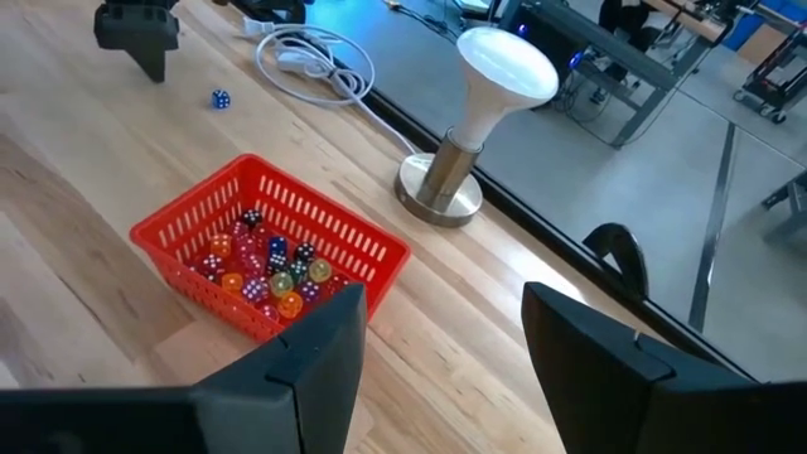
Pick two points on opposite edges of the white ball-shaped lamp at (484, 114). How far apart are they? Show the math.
True span ≈ 18.9 cm
Edge pixels: (436, 223), (519, 38)
Span in pixels = sqrt((519 - 436)^2 + (223 - 38)^2) = 203 px
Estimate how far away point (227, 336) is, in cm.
28.0
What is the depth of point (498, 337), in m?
0.361
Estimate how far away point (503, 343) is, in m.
0.359
